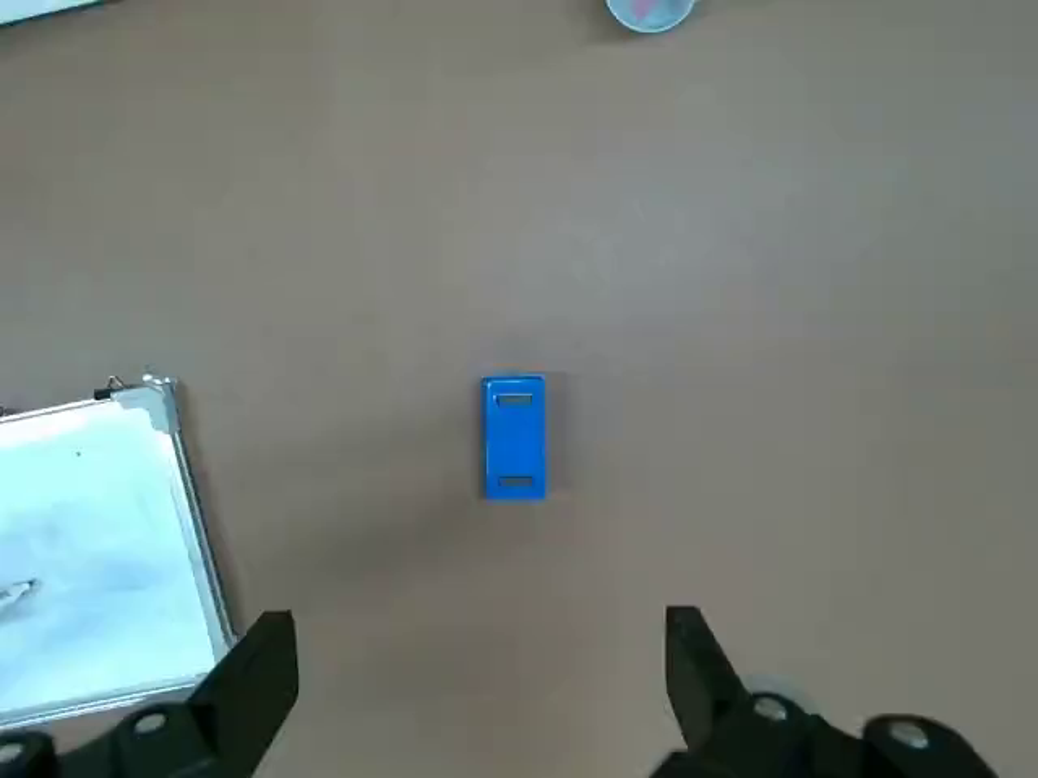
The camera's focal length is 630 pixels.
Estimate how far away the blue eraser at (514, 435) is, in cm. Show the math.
Actual size: about 10.8 cm
Endpoints: (513, 376), (516, 500)
Size in pixels = sqrt((516 - 513)^2 + (500 - 376)^2) = 124 px
Depth = focal length * actual size / size in pixels = 630 * 10.8 / 124 = 54.9 cm
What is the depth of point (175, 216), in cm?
56.0
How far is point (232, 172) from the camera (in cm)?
55.5
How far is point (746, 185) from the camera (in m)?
0.548
